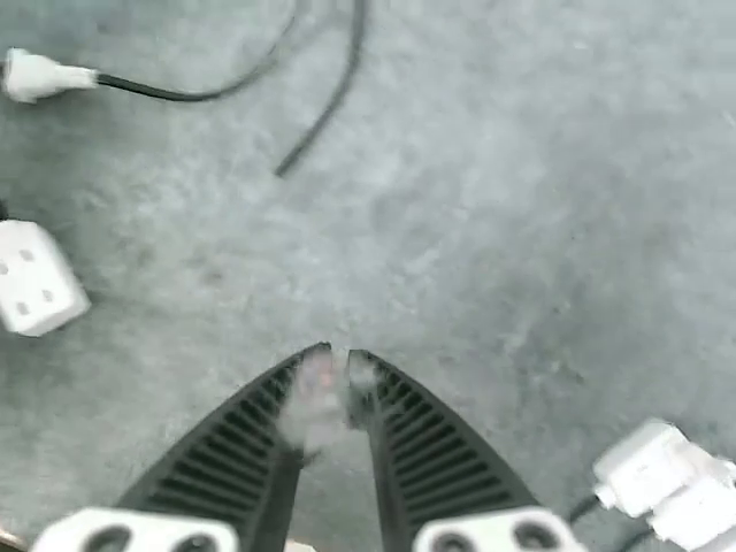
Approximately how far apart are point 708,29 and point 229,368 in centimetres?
33.7

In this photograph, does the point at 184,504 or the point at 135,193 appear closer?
the point at 184,504

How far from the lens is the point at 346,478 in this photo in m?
0.272

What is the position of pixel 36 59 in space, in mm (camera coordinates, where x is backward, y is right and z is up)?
(-251, -167, 106)

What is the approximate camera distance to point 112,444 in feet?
0.847

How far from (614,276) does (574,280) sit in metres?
0.024

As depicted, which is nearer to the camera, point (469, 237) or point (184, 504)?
point (184, 504)

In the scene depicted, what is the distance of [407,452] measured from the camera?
0.306ft

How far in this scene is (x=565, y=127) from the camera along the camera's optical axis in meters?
0.293

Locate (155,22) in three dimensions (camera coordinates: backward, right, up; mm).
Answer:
(-266, -115, 130)

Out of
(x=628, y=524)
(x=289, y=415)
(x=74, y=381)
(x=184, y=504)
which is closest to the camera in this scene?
(x=184, y=504)

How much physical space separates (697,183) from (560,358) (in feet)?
0.431

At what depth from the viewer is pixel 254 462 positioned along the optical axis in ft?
0.295

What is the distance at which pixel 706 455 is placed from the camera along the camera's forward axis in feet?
0.945

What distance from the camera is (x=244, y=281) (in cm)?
26.8

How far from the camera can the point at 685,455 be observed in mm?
279

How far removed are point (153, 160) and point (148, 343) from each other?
0.093 metres

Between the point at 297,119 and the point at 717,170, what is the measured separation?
24.4 cm

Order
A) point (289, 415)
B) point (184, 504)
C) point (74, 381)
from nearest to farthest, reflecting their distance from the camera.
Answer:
1. point (184, 504)
2. point (289, 415)
3. point (74, 381)

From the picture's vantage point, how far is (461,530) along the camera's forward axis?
74 mm

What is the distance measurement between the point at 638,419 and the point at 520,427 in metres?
0.070

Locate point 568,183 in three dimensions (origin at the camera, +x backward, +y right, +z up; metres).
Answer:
(-0.292, 0.106, 0.052)

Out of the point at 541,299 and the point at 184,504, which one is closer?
the point at 184,504
